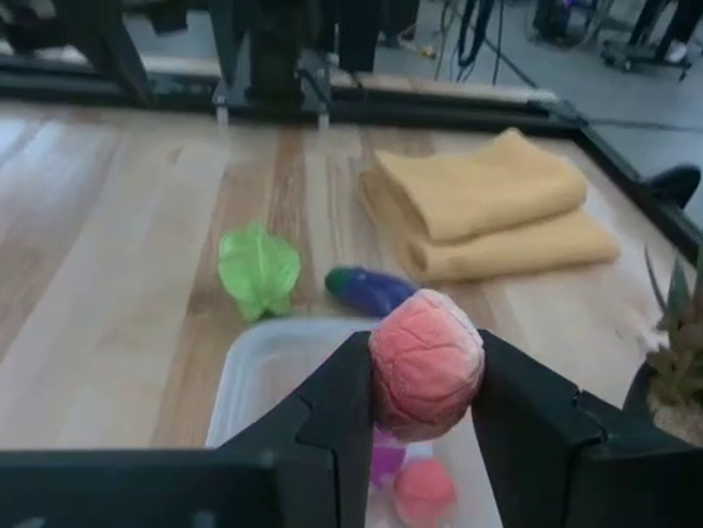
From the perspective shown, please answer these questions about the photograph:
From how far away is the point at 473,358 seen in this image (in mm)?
91

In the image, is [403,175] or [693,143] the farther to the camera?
[693,143]

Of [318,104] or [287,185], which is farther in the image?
[318,104]

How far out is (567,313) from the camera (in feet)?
1.10

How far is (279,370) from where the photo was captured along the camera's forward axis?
0.741 ft

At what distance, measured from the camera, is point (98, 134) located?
471mm

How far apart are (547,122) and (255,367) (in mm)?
500

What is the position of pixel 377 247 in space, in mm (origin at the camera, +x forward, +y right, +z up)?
(374, 20, 13)

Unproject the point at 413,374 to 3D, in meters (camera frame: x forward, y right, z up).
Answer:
(0.087, 0.011, -0.020)

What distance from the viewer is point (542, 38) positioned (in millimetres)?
4288

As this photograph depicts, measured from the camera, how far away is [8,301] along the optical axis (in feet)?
0.97

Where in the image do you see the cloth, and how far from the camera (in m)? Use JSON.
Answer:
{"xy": [486, 206], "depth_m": 0.369}

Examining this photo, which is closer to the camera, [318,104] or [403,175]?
[403,175]

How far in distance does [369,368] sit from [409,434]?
0.01 meters

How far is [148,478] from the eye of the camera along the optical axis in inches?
1.42

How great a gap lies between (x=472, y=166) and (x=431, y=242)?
0.12 m

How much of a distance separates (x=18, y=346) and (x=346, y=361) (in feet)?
0.86

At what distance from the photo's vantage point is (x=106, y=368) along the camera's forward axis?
0.873ft
